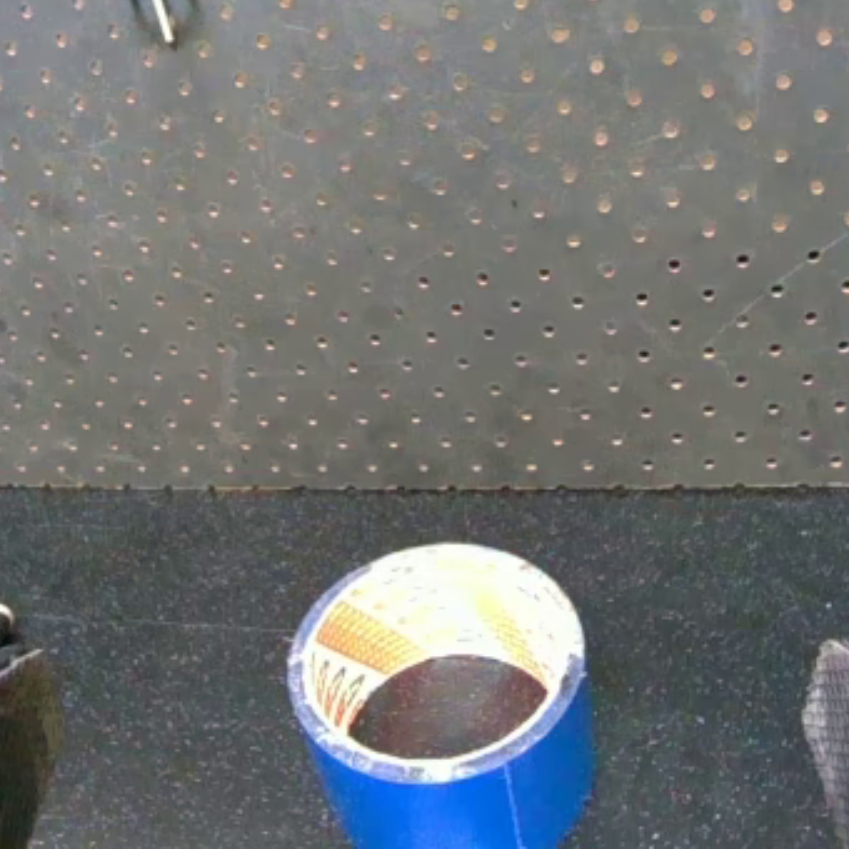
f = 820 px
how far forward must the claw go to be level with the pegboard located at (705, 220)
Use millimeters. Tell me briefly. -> 236 mm more.
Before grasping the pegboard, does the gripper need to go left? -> Nope
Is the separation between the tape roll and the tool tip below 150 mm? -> Nope
